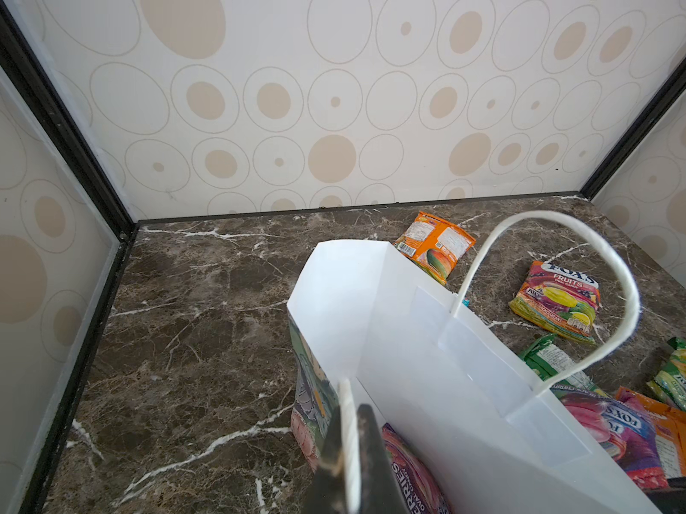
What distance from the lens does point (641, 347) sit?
1.615 ft

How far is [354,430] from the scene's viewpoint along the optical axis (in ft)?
0.261

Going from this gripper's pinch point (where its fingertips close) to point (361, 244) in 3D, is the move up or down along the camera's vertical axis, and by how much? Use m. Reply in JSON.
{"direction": "up", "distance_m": 0.060}

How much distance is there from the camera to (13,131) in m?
0.402

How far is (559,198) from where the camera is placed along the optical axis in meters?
0.764

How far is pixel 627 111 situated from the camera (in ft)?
2.199

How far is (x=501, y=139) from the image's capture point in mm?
665

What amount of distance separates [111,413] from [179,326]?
0.411 feet

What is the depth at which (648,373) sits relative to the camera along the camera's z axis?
0.462 metres

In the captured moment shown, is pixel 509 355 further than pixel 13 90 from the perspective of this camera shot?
No

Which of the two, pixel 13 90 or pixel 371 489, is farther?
pixel 13 90

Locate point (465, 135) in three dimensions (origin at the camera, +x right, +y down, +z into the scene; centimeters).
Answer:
(27.9, -25.7, 64.1)

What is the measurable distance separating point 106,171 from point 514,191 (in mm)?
952

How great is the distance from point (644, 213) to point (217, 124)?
1022 mm

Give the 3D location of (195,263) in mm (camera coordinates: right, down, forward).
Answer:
(-270, 11, 538)

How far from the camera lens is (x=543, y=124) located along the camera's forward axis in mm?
654

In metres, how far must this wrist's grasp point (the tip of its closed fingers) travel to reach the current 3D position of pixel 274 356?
0.372

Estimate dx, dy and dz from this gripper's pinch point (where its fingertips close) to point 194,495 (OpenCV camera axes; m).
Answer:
(-0.171, 0.204, 0.239)

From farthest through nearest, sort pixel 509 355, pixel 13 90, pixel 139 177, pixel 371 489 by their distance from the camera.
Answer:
pixel 139 177 > pixel 13 90 > pixel 509 355 > pixel 371 489

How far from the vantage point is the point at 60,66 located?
16.70 inches

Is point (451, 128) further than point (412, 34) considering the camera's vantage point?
Yes

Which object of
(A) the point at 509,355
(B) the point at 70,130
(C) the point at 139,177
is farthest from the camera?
(C) the point at 139,177

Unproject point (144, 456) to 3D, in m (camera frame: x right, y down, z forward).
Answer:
(-0.238, 0.224, 0.352)

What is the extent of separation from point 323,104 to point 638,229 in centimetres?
85.2

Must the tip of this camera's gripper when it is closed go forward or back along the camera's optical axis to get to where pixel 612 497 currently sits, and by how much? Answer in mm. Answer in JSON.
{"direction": "forward", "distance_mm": 53}

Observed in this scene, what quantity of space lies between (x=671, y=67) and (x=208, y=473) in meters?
1.125

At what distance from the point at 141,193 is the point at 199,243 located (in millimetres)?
155
